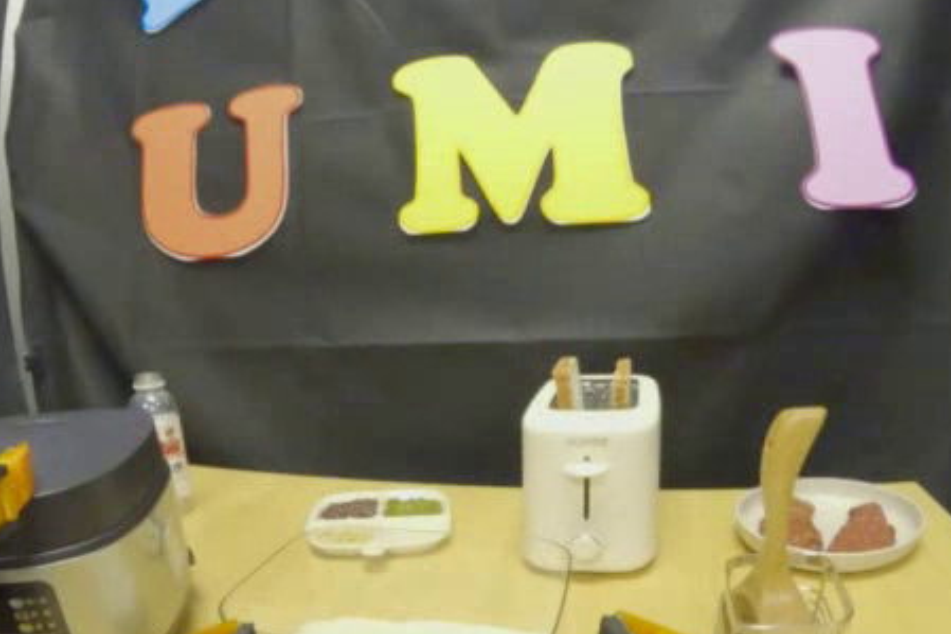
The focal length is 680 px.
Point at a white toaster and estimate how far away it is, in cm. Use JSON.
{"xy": [589, 450], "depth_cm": 58.3}
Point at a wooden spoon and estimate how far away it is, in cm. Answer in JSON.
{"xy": [769, 603], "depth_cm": 35.1}
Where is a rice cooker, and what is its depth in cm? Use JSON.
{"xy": [43, 609], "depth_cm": 37.0}
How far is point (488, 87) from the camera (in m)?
0.913
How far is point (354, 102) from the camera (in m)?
0.956
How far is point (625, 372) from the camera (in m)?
0.725
